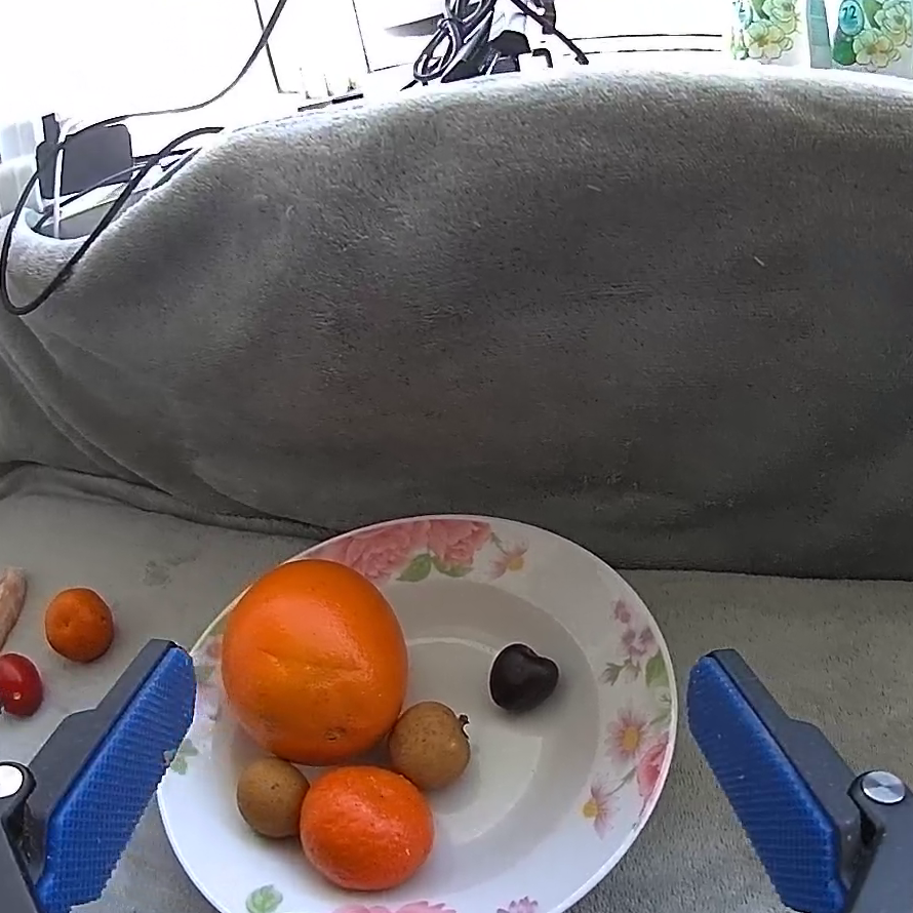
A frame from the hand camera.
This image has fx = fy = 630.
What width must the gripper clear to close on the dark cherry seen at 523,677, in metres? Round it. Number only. 0.02
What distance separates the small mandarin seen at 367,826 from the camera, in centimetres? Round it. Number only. 16
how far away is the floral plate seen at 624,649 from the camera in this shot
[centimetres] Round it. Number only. 20
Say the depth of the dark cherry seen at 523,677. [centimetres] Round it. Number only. 21
